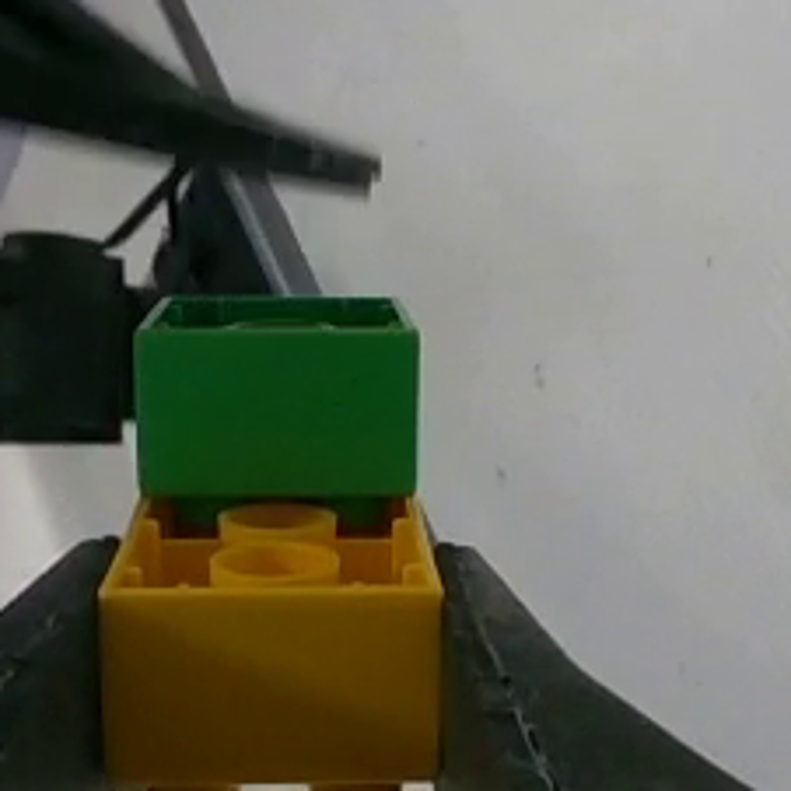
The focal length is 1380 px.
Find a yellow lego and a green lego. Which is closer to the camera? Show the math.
Yellow lego: pixel (271, 659), depth ≈ 12.5 cm
Green lego: pixel (281, 400), depth ≈ 15.2 cm
Comparison: 12.5 < 15.2
Closer: yellow lego
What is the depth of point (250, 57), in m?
0.663
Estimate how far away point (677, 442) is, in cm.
42.9
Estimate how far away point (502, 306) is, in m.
0.503
